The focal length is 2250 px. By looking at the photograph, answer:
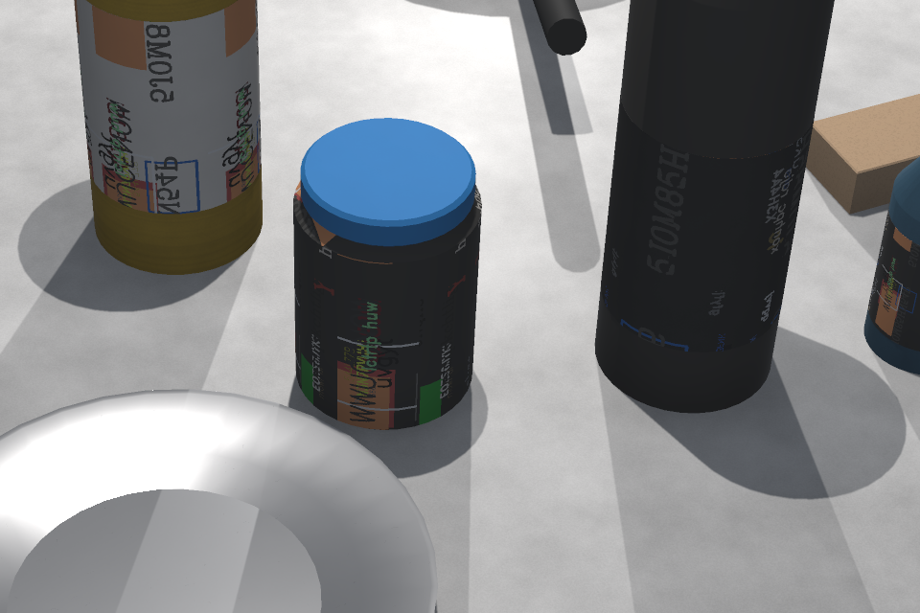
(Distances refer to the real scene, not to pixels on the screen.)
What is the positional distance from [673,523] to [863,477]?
0.098 meters

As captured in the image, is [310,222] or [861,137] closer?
[310,222]

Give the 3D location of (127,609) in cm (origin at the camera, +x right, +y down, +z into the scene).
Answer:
(-14.4, 13.2, 97.8)

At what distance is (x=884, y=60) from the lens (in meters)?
1.321

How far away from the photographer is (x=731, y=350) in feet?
3.500

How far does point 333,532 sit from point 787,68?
0.286 m

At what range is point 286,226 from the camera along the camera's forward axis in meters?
1.185

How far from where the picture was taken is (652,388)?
3.559 ft

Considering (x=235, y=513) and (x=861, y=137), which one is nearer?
(x=235, y=513)

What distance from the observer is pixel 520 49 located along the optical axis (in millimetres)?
1316

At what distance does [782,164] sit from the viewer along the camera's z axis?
1.001 m

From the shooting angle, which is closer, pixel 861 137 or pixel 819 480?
pixel 819 480

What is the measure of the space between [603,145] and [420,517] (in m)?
0.321

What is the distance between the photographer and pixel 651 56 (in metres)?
0.974

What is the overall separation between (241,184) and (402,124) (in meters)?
0.130

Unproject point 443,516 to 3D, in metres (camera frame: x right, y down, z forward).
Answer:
(-0.008, 0.096, 1.032)

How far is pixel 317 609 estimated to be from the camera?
3.223ft
